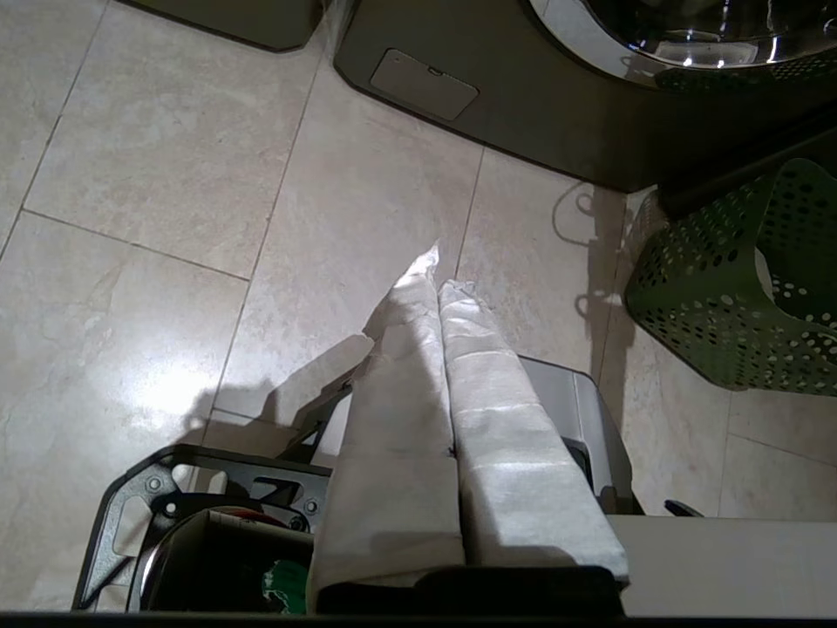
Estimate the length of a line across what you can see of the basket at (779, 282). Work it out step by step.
Physical size ≈ 40.6 cm
Edges: (772, 389), (788, 161)
Apparent size = √((788 − 772)² + (389 − 161)²) = 229 px
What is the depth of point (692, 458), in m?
1.158
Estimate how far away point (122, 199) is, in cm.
87.8
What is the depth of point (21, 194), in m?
0.835
